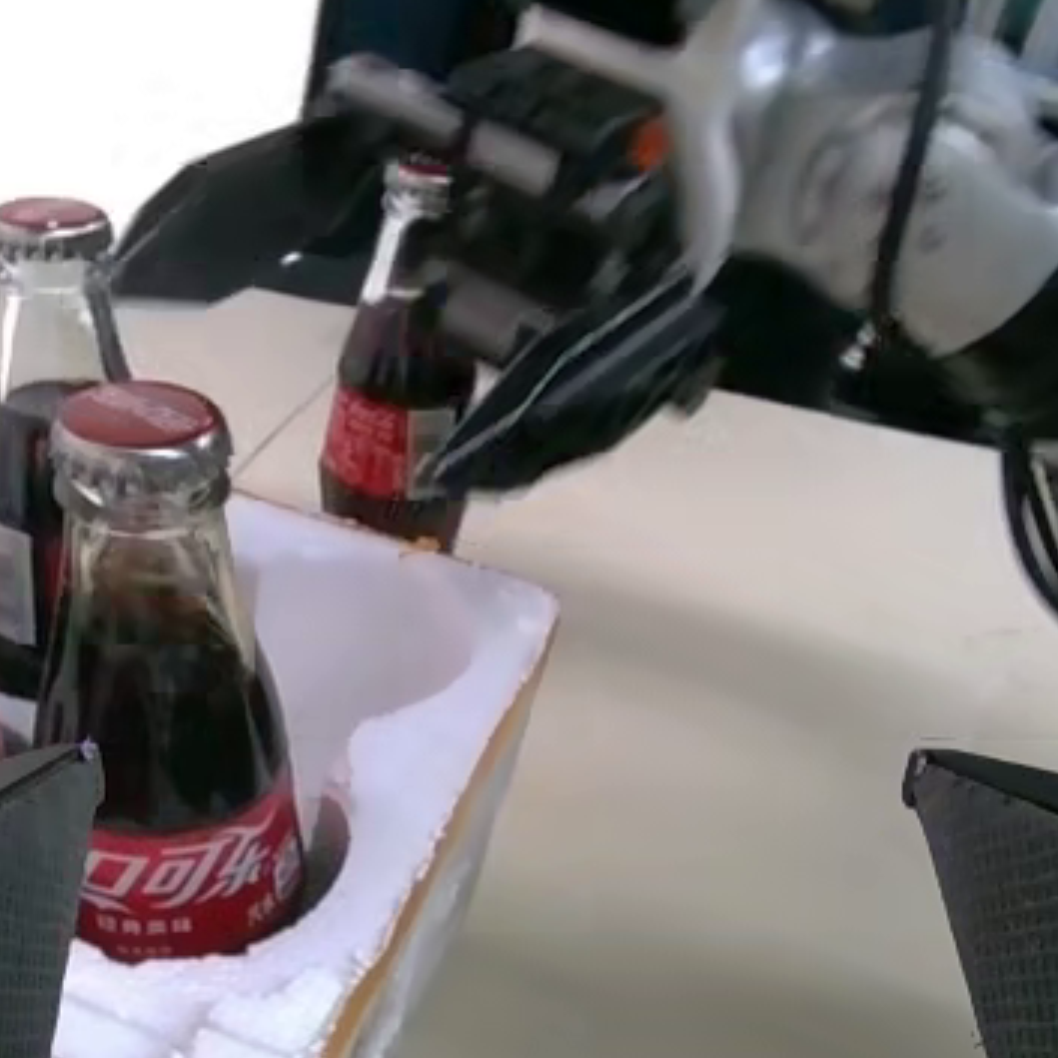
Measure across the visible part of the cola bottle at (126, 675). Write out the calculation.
Actual span ≈ 4.0 cm
Edges: (46, 691), (261, 650)
Span in pixels = √((261 - 46)² + (691 - 650)²) = 219 px
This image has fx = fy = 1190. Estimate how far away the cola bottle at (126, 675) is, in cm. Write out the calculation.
Depth = focal length × actual span / span in pixels = 1190 × 4.0 / 219 = 21.7 cm
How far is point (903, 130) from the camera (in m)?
0.256
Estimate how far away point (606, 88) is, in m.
0.252
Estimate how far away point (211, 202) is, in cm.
25.9
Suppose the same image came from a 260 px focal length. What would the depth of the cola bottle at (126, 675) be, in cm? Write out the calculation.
Depth = focal length × actual span / span in pixels = 260 × 4.0 / 219 = 4.7 cm
